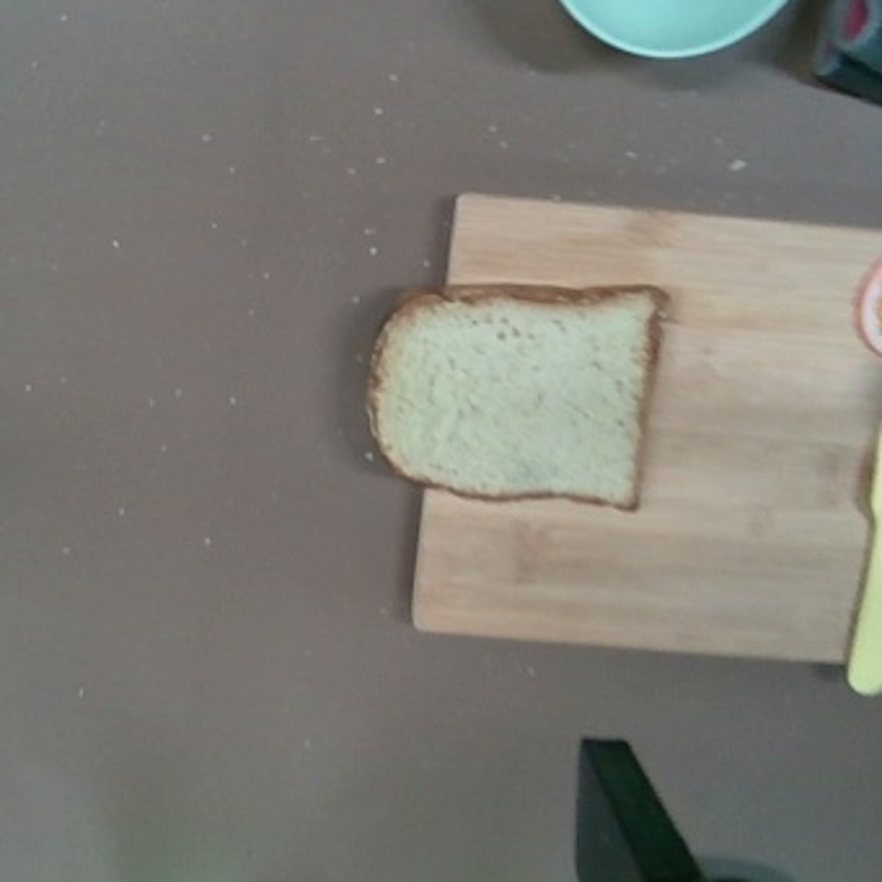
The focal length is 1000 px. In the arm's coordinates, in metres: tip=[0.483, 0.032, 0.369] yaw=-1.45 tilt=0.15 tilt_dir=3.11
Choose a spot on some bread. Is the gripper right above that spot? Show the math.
Bread: at (510, 391)
Going straight down, the gripper lands at: (347, 326)
Gap right in the picture ≈ 0.081 m
Gap up in the picture ≈ -0.026 m
Picture right, in the arm's axes = (cos(yaw), sin(yaw)) = (cos(-1.45), sin(-1.45)) = (0.121, -0.993)
Picture up, in the arm's axes = (-sin(yaw), cos(yaw)) = (0.993, 0.121)
Move = gap right * picture right + gap up * picture up = 0.081 * (0.121, -0.993) + (-0.026) * (0.993, 0.121) = (-0.016, -0.084) m
Goal = tip + move = (0.483, 0.032) + (-0.016, -0.084) = (0.467, -0.052) m
Length of the move = sqrt((-0.016)^2 + (-0.084)^2) = 0.086 m
Lined up (within 0.02 m)? 0.086 >= 0.02, so no
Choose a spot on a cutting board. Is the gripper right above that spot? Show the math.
Cutting board: at (741, 549)
Going straight down, the gripper lands at: (347, 326)
Gap right in the picture ≈ 0.211 m
Gap up in the picture ≈ -0.119 m
Picture right, in the arm's axes = (cos(yaw), sin(yaw)) = (cos(-1.45), sin(-1.45)) = (0.121, -0.993)
Picture up, in the arm's axes = (-sin(yaw), cos(yaw)) = (0.993, 0.121)
Move = gap right * picture right + gap up * picture up = 0.211 * (0.121, -0.993) + (-0.119) * (0.993, 0.121) = (-0.093, -0.224) m
Goal = tip + move = (0.483, 0.032) + (-0.093, -0.224) = (0.390, -0.192) m
Length of the move = sqrt((-0.093)^2 + (-0.224)^2) = 0.243 m
Lined up (within 0.02 m)? 0.243 >= 0.02, so no
